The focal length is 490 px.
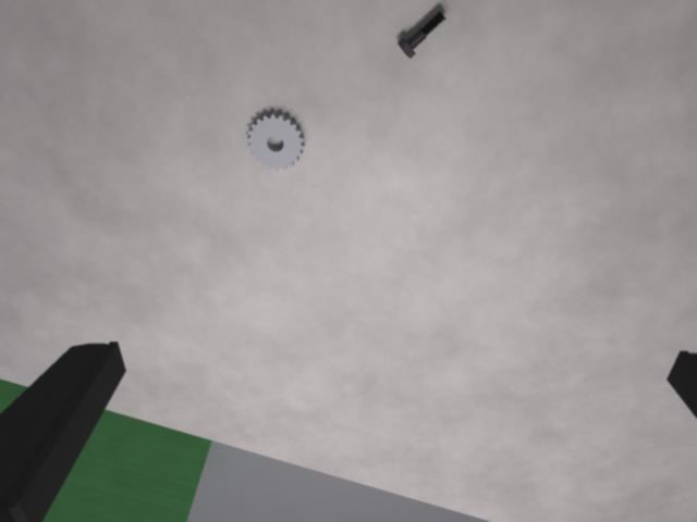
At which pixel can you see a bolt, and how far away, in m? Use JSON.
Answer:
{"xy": [419, 35], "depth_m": 0.332}

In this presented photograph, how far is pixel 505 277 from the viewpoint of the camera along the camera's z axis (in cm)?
44.5

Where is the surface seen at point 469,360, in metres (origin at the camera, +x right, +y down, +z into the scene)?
(0.123, 0.101, 0.498)

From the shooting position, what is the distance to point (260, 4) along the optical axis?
33.4 cm

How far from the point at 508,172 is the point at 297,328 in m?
0.242

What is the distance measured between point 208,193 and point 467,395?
0.337m

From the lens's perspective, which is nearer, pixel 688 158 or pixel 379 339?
pixel 688 158

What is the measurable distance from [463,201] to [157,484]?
1.357 m

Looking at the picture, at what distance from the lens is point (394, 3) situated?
1.088 feet

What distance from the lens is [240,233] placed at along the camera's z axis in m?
0.427

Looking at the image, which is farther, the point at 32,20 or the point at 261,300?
the point at 261,300

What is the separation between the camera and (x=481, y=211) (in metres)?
0.411

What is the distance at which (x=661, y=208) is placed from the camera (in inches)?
15.96

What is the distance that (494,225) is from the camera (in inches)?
16.44

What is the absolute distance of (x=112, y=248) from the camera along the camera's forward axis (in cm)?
43.9

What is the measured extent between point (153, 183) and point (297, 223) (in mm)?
123

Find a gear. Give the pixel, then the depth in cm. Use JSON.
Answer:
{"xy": [284, 133], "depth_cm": 37.2}

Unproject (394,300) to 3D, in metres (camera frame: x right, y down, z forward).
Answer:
(0.044, 0.037, 0.461)

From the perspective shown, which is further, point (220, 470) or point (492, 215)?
point (220, 470)
